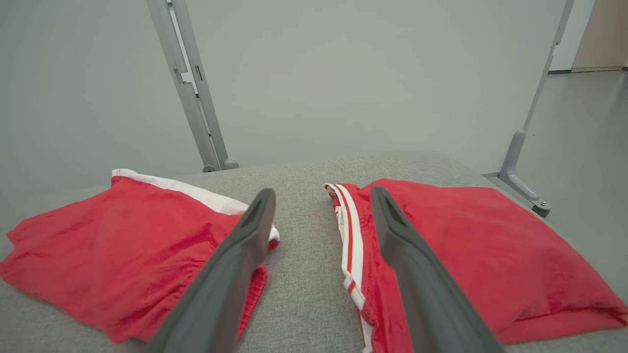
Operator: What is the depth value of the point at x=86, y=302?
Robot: About 178 millimeters.
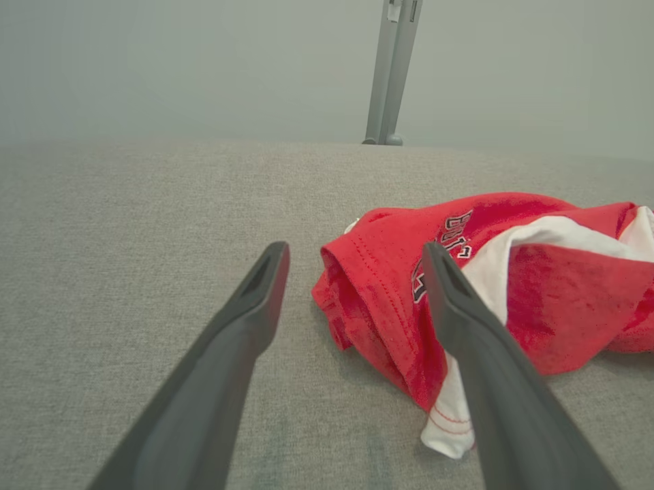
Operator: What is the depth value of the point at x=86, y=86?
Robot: About 617 millimeters.
